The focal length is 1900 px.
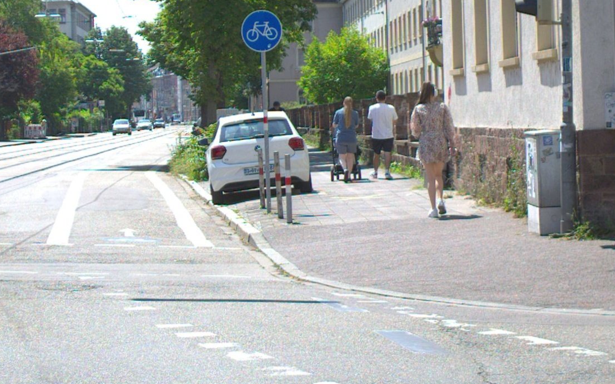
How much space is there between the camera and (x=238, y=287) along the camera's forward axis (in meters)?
17.2

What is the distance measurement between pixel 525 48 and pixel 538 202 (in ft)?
9.20

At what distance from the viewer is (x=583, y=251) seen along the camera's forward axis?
60.3ft

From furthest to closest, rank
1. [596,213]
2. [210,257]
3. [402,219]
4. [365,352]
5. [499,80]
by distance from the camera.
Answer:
[499,80]
[402,219]
[210,257]
[596,213]
[365,352]

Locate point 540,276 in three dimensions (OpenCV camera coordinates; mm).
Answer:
(2104, 756, 17321)

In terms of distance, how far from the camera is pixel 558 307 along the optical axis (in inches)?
606

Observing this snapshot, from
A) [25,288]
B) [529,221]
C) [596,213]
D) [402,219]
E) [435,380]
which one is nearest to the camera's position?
[435,380]

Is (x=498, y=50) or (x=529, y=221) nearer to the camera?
(x=529, y=221)

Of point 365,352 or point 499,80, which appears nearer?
point 365,352

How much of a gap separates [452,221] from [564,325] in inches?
369

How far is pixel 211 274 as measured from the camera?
60.4 feet

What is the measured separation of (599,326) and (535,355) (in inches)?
82.6

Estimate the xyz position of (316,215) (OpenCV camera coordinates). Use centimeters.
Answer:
(12, 31, 2599)

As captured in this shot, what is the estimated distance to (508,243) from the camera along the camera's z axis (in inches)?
772

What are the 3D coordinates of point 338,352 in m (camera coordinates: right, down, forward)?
(0.20, 0.98, 11.83)

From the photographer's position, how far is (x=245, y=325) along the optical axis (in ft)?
44.2

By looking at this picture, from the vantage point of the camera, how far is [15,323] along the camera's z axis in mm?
13542

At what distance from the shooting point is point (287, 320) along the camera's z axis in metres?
13.9

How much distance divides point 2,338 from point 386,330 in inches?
105

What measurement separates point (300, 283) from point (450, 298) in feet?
5.94

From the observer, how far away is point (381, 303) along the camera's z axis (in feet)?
51.2

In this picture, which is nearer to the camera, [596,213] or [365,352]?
[365,352]

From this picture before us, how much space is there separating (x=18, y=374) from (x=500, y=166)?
604 inches
